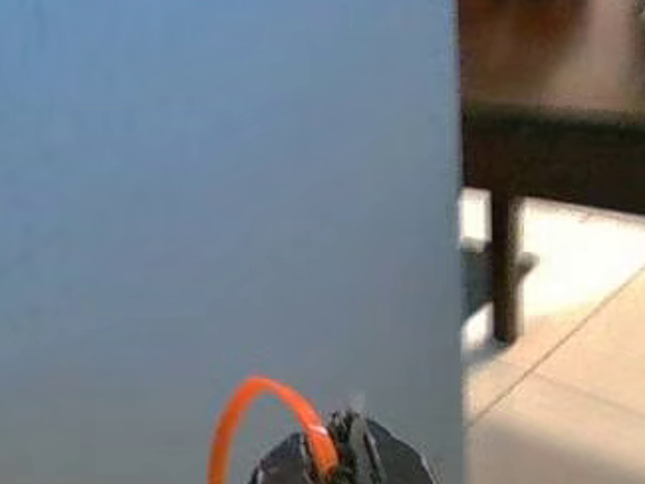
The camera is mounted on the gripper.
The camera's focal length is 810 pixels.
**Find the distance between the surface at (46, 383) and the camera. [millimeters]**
It's about 326 millimeters away.

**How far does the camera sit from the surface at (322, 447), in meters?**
Roughly 0.098 meters from the viewpoint.

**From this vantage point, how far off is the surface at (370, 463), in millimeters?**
It's roughly 94 millimeters from the lens.

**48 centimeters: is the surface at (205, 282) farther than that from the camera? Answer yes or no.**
No

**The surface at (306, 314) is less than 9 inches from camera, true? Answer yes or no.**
No

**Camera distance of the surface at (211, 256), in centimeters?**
I'd say 38.3 centimeters.

